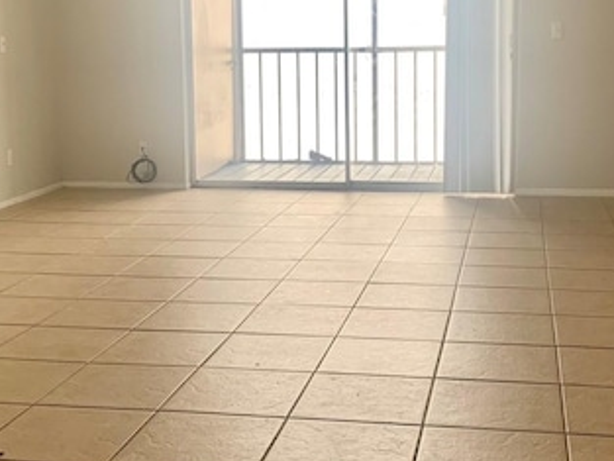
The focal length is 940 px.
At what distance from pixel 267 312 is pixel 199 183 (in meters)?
3.33

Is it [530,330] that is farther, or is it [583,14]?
[583,14]

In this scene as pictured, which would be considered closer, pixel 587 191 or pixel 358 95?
pixel 587 191

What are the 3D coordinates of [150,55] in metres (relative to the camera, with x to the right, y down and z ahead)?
(-1.14, -1.27, 6.73)

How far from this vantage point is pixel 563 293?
396cm

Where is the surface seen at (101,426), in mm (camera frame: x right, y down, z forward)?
(-581, 550, 2743)

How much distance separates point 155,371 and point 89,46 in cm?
421

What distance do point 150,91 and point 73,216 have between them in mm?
1334

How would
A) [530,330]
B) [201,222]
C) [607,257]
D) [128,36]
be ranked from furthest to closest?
[128,36] > [201,222] > [607,257] > [530,330]

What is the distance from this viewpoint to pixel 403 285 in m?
4.13

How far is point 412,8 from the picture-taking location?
23.8ft

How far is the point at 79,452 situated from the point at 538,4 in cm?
463

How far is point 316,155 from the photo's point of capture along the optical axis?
7979 millimetres

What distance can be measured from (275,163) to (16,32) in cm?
254

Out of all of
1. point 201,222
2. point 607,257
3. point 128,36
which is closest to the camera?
point 607,257

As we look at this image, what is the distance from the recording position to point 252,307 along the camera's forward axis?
3.86 metres

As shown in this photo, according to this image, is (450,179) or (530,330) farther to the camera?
(450,179)

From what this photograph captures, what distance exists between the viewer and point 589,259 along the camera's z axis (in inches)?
178

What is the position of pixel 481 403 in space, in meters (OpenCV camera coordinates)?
(0.52, 0.51, 2.83)

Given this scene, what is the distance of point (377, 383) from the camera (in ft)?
9.84

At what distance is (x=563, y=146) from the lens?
625 centimetres

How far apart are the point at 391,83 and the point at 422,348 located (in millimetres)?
4655

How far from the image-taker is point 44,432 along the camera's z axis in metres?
2.72
